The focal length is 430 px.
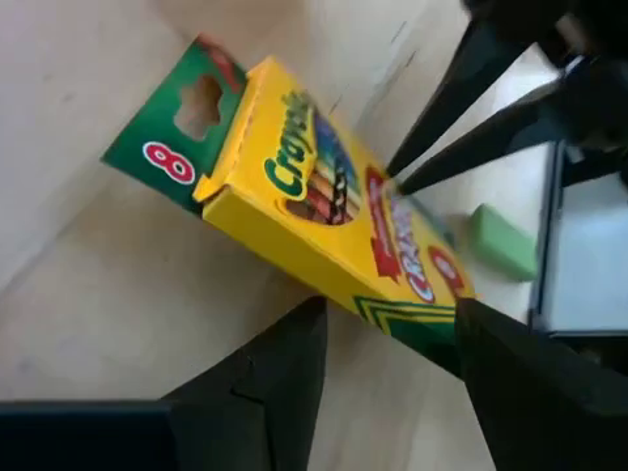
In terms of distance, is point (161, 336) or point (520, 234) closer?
point (161, 336)

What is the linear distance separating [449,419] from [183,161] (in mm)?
133

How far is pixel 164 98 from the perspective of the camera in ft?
0.34

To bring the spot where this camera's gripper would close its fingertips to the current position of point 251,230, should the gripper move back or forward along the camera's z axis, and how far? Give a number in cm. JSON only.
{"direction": "back", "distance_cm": 1.9}

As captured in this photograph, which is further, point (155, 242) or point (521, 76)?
point (521, 76)

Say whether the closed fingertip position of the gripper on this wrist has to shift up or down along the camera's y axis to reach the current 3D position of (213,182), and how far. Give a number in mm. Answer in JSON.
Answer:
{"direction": "up", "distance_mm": 31}

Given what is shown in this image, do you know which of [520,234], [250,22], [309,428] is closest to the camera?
[309,428]

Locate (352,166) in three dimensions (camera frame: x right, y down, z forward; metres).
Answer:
(0.012, -0.021, 0.128)

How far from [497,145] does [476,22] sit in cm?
3.9

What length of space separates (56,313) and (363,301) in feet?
0.21

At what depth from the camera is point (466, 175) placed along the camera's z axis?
8.01 inches

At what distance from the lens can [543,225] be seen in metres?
0.25

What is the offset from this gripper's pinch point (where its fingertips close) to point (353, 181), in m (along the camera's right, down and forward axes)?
(-0.008, -0.036, 0.015)

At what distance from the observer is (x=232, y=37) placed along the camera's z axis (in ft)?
0.43

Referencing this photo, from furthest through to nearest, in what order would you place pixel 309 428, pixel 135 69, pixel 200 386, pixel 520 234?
1. pixel 520 234
2. pixel 135 69
3. pixel 309 428
4. pixel 200 386

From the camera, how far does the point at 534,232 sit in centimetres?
24.1

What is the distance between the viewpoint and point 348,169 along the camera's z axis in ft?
0.41

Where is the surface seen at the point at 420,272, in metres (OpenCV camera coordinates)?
(0.031, 0.011, 0.120)

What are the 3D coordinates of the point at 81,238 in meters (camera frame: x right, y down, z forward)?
(-0.049, 0.001, 0.094)

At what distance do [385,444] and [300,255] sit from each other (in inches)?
3.14

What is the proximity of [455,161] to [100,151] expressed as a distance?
108mm

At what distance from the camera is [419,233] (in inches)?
5.45

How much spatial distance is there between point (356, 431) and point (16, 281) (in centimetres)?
9.6

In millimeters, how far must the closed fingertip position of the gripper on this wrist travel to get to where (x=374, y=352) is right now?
37

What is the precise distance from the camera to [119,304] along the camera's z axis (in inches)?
3.77

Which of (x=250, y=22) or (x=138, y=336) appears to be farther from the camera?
(x=250, y=22)

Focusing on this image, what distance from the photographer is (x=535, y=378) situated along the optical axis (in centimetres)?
6.4
